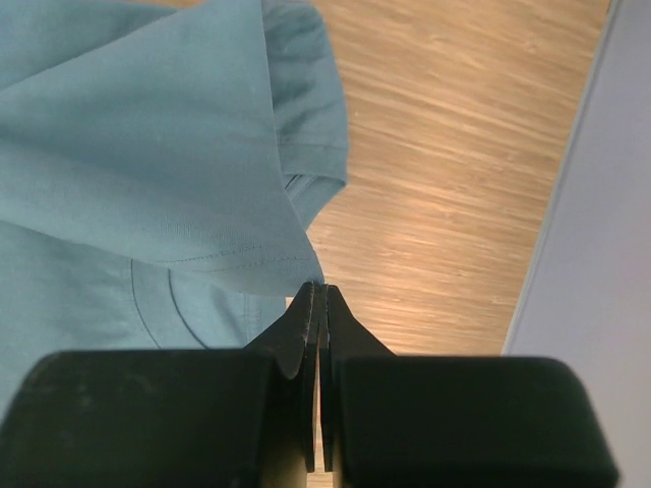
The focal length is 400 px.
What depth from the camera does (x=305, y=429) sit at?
66mm

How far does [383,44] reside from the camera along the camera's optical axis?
0.264 meters

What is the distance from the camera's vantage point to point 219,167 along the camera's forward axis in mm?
234

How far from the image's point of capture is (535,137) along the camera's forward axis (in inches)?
12.11

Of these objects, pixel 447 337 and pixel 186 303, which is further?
pixel 447 337

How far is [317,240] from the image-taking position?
281 mm

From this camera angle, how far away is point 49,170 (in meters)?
0.212

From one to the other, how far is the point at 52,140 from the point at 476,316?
1.043ft

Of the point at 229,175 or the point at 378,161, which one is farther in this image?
the point at 378,161

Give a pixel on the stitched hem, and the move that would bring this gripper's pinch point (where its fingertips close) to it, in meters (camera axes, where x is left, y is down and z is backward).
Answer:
(219, 261), offset (0.056, -0.008, -0.066)

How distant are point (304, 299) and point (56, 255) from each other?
0.630 ft

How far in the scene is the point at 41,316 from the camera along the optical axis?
241mm

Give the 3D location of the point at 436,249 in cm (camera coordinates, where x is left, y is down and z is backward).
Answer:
(-8.4, 0.5, -30.6)

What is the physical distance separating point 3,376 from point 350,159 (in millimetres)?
262

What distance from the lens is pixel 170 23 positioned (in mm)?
215

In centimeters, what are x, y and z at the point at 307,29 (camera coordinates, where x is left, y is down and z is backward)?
(1.2, -13.4, -24.9)

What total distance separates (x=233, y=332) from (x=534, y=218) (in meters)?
0.253

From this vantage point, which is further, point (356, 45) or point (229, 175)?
point (356, 45)
